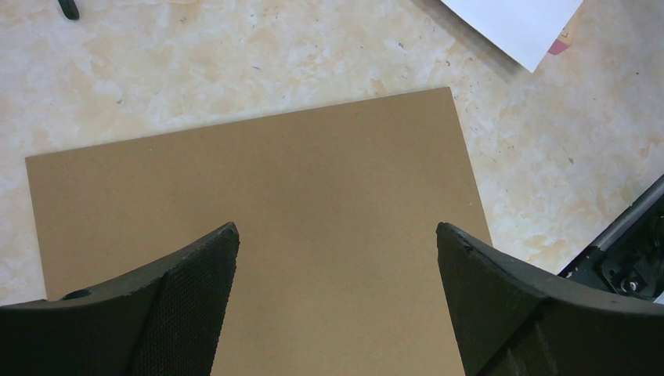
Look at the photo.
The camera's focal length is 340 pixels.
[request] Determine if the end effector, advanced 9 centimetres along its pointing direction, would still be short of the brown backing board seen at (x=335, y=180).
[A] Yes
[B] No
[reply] A
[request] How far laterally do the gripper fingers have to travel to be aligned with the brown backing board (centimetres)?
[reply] 0.2 centimetres to the left
